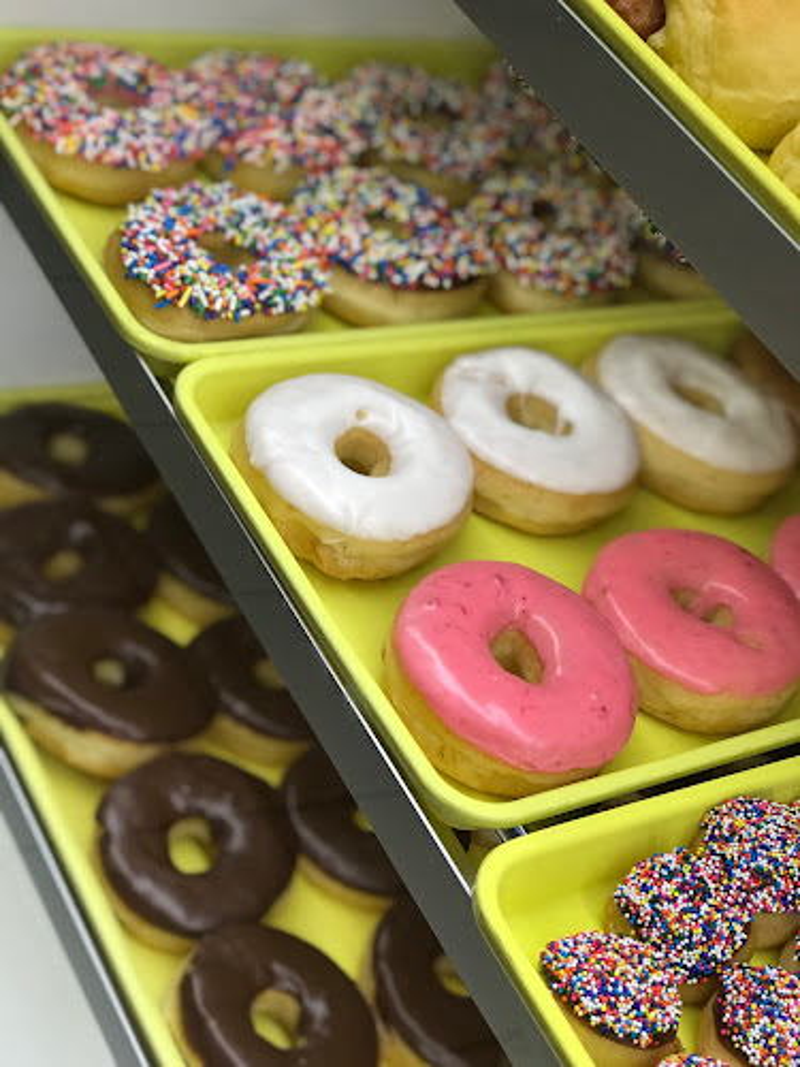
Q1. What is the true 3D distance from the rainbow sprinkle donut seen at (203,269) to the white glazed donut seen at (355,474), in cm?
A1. 13.8 centimeters or so.

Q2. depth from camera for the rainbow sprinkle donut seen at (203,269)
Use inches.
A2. 35.3 inches.

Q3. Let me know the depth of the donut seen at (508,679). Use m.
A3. The depth is 0.753 meters.

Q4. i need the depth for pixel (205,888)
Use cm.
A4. Maybe 87.1 centimeters.

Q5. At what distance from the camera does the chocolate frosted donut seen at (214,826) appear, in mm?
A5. It's about 901 millimeters away.

